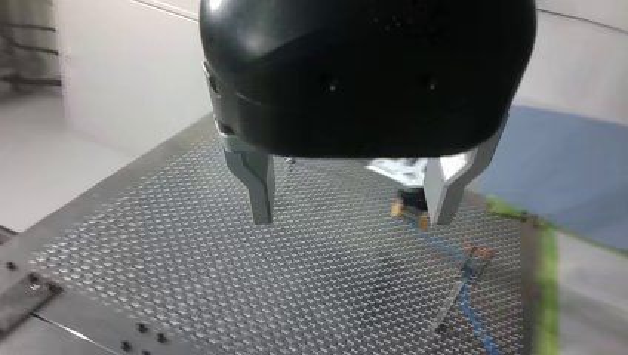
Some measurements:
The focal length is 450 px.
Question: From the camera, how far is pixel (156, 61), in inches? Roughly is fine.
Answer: 68 inches

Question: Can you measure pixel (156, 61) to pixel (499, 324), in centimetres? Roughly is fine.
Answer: 153 centimetres

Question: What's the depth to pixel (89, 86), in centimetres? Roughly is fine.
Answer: 190 centimetres

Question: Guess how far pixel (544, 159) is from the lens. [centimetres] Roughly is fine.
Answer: 119 centimetres

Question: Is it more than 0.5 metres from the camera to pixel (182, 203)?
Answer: yes

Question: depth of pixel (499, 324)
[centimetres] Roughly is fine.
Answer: 74 centimetres

